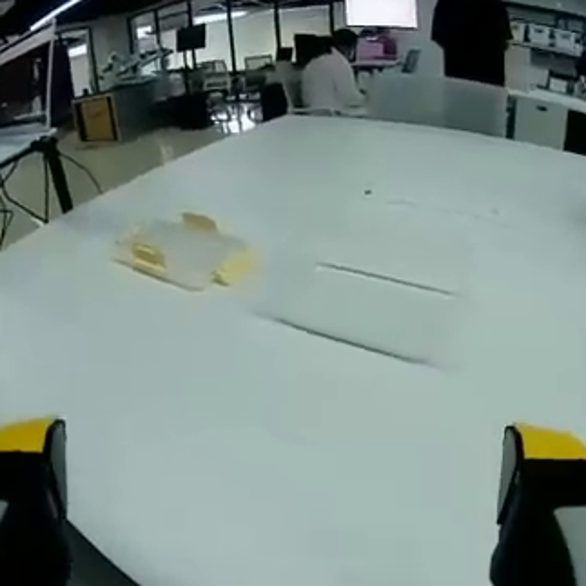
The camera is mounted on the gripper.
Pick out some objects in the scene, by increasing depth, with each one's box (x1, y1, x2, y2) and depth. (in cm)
- clear plastic container: [114, 214, 254, 290], 47.6 cm
- gray plastic chair: [368, 73, 508, 138], 109.7 cm
- computer monitor: [176, 24, 207, 53], 434.8 cm

